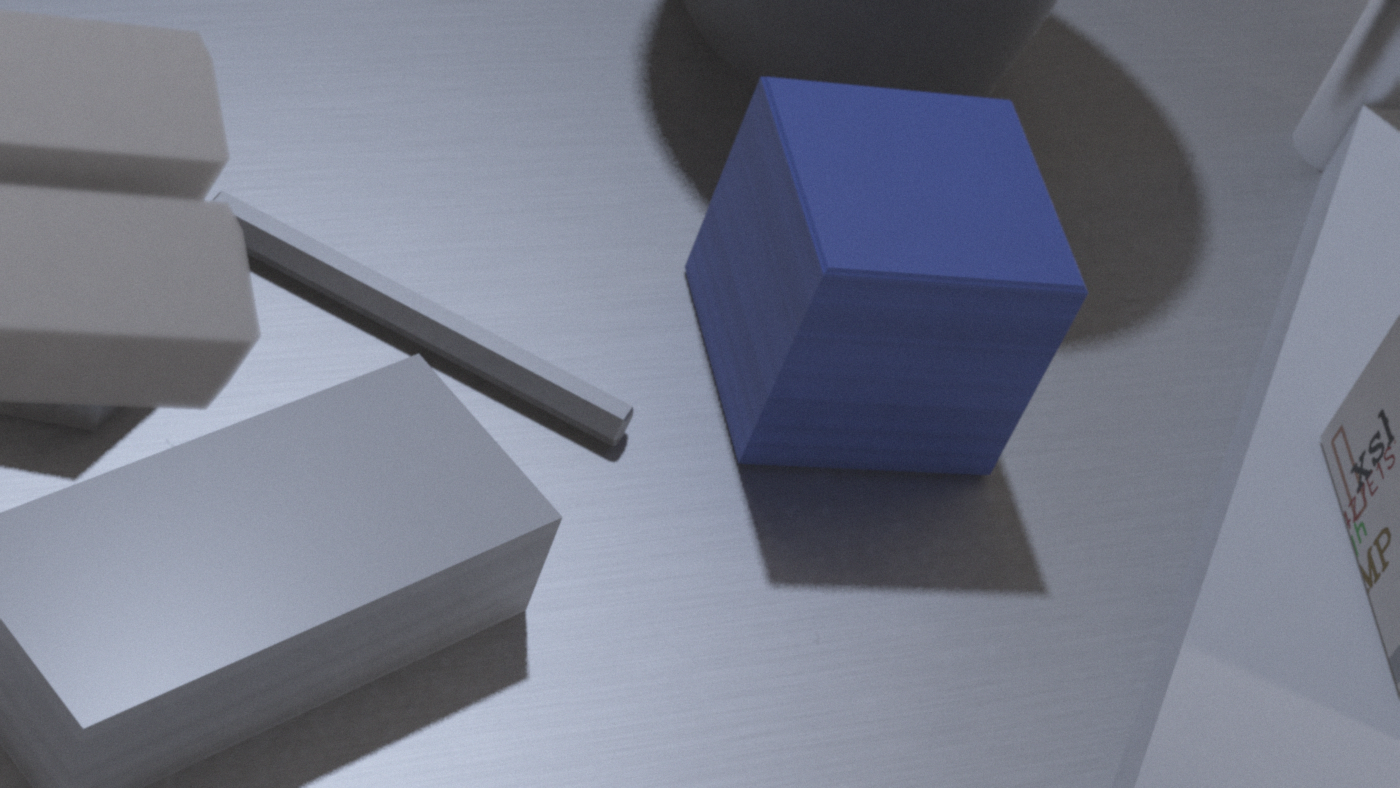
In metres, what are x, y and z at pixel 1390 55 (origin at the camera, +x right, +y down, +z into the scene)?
(0.124, -0.061, 0.520)

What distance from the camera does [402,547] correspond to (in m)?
0.383

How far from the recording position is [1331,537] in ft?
1.453

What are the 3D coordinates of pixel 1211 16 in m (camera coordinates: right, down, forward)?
(0.100, -0.074, 0.565)

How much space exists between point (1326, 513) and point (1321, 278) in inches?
2.23

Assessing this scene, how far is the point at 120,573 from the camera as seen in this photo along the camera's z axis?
366mm

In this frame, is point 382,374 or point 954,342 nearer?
point 382,374

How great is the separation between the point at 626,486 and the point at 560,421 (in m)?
0.015

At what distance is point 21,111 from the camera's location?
0.210 m

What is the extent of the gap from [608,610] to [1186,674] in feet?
0.272

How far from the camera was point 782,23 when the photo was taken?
49.5cm

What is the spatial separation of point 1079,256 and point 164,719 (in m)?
0.204

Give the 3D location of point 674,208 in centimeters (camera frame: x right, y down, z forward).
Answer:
(-0.4, -3.1, 47.8)

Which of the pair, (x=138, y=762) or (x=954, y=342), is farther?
(x=954, y=342)

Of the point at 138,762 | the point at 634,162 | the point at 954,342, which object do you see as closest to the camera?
the point at 138,762

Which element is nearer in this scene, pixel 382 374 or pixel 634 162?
pixel 382 374

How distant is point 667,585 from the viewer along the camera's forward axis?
0.420 m

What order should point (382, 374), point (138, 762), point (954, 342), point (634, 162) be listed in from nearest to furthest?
point (138, 762)
point (382, 374)
point (954, 342)
point (634, 162)

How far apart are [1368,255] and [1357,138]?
32 millimetres

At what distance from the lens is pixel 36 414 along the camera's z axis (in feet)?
1.329

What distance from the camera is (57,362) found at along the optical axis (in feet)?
0.675

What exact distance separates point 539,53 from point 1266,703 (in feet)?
0.559

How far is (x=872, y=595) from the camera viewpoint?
0.430m
